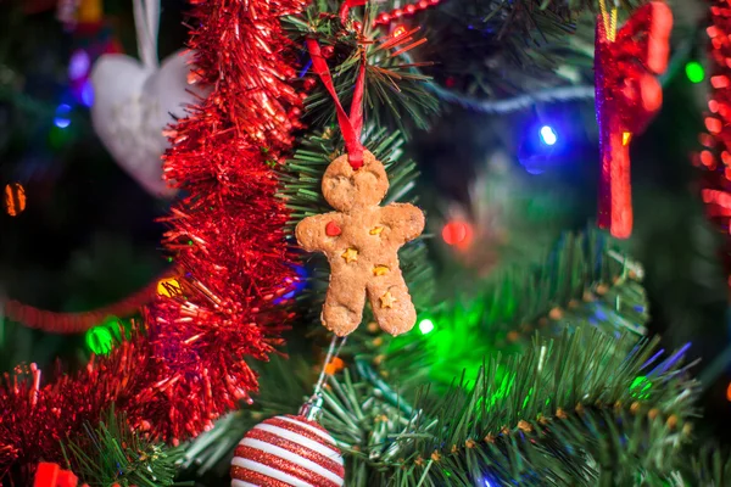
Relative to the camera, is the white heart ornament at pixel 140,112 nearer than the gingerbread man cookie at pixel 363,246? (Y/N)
N

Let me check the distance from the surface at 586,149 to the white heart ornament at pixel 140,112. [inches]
My estimate is 12.1 inches.

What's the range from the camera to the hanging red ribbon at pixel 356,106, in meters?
Close to 0.417 meters.

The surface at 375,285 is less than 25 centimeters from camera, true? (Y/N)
N

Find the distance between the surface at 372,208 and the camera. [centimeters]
It's roughly 41.5 centimeters from the lens.

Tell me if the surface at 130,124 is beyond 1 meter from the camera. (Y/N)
N

